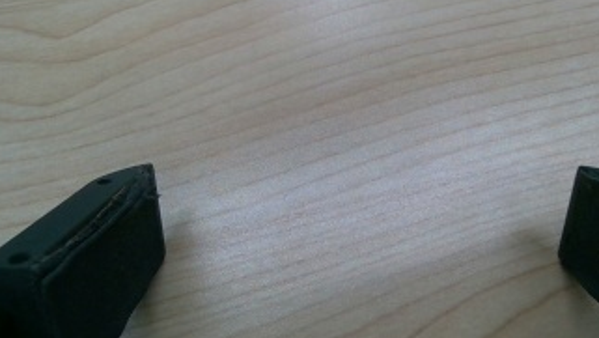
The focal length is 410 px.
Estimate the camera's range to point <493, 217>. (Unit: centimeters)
9.5

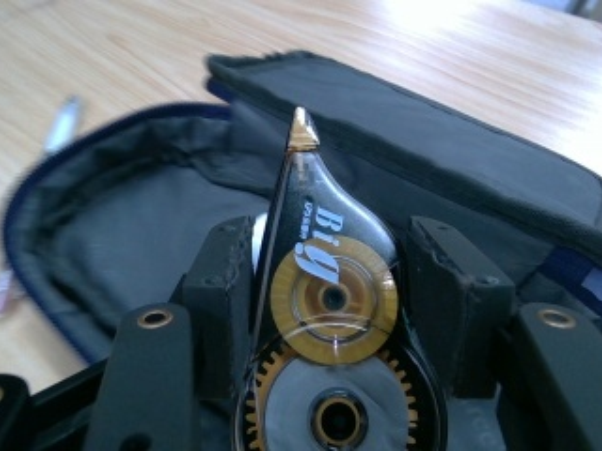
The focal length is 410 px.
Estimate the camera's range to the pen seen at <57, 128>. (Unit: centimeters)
22.9

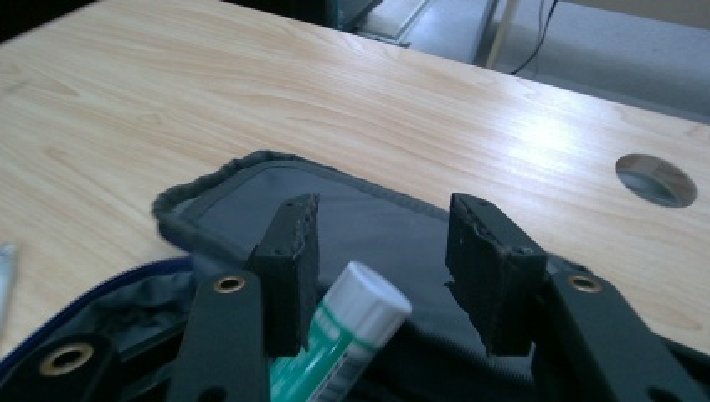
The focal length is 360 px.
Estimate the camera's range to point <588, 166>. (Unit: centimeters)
25.3

